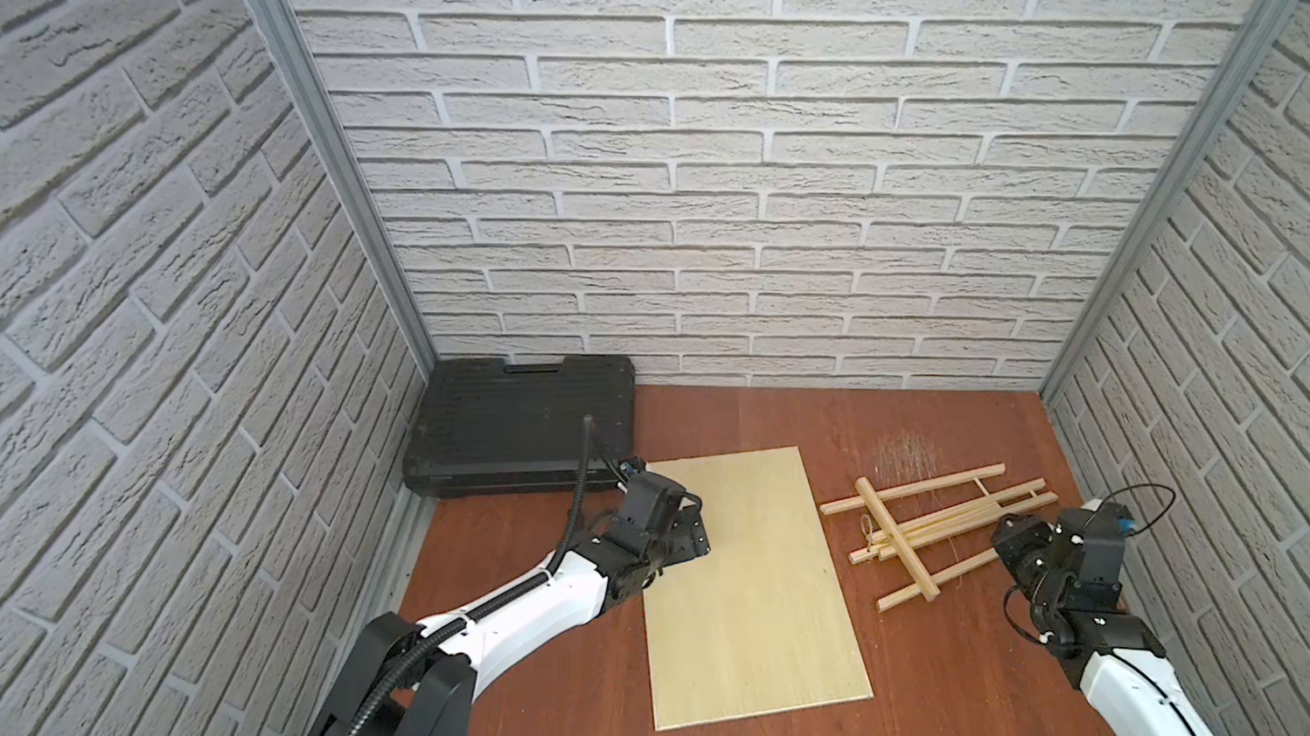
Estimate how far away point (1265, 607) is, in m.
0.774
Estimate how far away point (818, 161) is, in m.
0.921
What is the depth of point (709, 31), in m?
0.792
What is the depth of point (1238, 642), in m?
0.816
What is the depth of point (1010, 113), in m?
0.869
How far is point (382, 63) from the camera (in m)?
0.819
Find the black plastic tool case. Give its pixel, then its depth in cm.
(487, 428), 107.3 cm
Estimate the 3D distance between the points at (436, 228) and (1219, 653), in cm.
128.9
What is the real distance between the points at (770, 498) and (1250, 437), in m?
0.648
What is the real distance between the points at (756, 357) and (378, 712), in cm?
92.2
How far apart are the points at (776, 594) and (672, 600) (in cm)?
15.8
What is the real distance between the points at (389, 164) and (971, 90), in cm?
82.3
